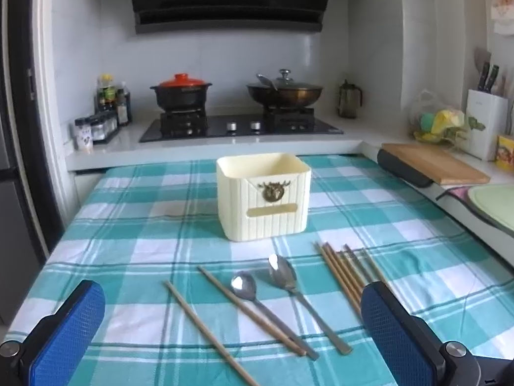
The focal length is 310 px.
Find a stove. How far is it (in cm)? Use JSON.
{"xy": [189, 124], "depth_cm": 114.7}
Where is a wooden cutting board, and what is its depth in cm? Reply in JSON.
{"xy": [441, 167], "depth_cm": 67.9}
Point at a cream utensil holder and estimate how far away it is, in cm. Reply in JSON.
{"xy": [263, 191], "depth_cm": 51.7}
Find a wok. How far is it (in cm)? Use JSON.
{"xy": [284, 93], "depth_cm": 107.7}
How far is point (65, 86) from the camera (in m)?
0.890
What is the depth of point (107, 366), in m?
0.298
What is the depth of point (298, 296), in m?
0.412
